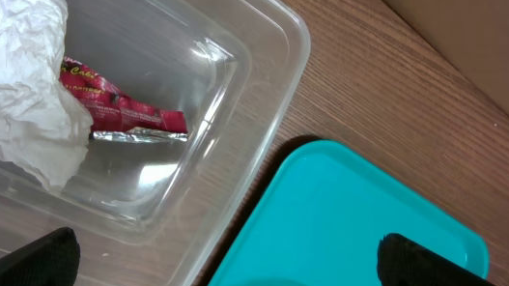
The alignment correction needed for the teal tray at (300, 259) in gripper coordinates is 7.1 centimetres to the right and 17.6 centimetres down.
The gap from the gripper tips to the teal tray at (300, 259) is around 24.4 centimetres.
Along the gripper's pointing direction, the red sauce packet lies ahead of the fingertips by 12.8 centimetres.
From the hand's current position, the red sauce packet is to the left.
